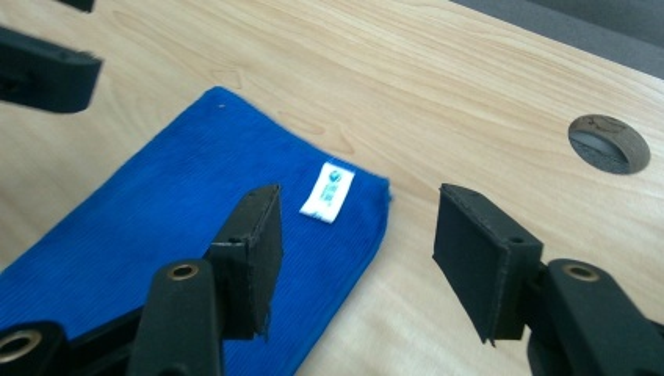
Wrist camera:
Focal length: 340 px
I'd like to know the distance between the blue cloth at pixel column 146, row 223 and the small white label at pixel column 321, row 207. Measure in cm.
A straight line from the blue cloth at pixel column 146, row 223 to the small white label at pixel column 321, row 207 would be 10.1cm long.

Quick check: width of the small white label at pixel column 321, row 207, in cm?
Measured across, the small white label at pixel column 321, row 207 comes to 1.9cm.

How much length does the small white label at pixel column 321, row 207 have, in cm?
Measured end to end, the small white label at pixel column 321, row 207 is approximately 3.4cm.

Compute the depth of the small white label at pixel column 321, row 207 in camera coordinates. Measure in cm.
The estimated depth of the small white label at pixel column 321, row 207 from the camera is 19.4cm.

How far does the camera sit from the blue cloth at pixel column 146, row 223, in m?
In this image, the depth of the blue cloth at pixel column 146, row 223 is roughly 0.194m.

